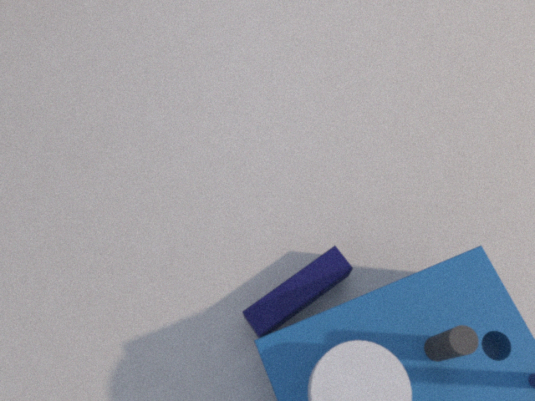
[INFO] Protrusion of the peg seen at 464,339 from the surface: 1.5 inches
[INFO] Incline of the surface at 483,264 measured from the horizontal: 0 degrees
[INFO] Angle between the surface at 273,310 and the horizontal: 0 degrees
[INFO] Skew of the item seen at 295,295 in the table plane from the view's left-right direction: 36 degrees
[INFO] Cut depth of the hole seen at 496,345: 0.6 inches
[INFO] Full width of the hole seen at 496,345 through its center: 0.5 inches
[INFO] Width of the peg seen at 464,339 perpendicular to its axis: 0.4 inches
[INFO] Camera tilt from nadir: 20 degrees
